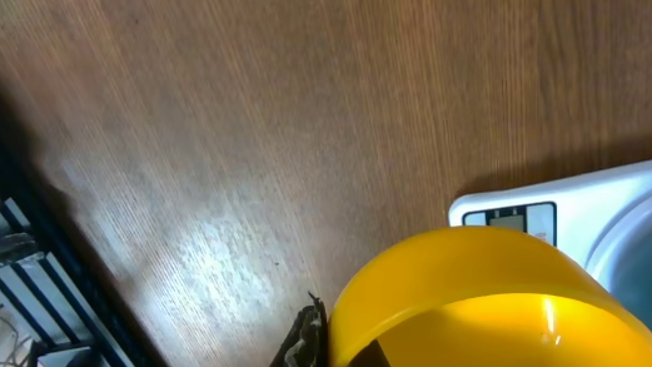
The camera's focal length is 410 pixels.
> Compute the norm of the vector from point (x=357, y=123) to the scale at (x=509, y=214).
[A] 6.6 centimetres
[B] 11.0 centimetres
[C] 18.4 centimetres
B
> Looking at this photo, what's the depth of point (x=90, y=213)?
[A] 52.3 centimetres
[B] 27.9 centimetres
B
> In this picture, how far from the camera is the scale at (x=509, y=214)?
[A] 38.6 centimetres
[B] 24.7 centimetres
B
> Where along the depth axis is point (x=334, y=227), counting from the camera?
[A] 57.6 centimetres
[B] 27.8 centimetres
B
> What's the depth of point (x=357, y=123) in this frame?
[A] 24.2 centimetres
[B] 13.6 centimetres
A
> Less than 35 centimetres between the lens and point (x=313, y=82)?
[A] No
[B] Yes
B
